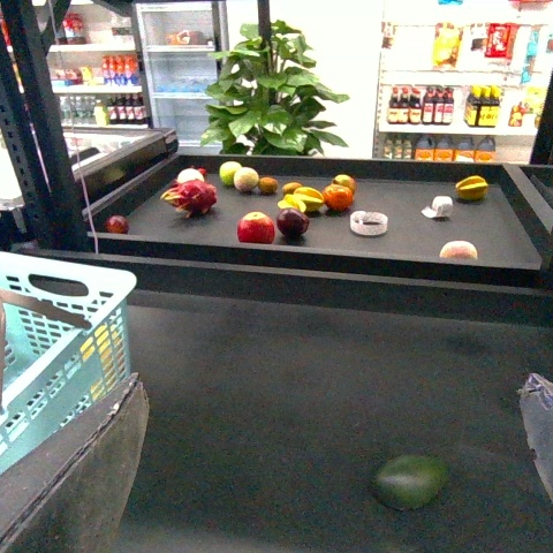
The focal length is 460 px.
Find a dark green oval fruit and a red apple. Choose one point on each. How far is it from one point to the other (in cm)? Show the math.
Dark green oval fruit: pixel (409, 480), depth ≈ 52.8 cm
Red apple: pixel (256, 229), depth ≈ 112.5 cm
Difference across the image ≈ 41.9 cm
Depth difference = 112.5 - 52.8 = 59.7 cm
Total distance = √(difference across the image² + depth difference²) = √(41.9² + 59.7²) = 72.9 cm
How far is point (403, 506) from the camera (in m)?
0.532
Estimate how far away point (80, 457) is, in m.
0.073
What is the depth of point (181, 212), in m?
1.336
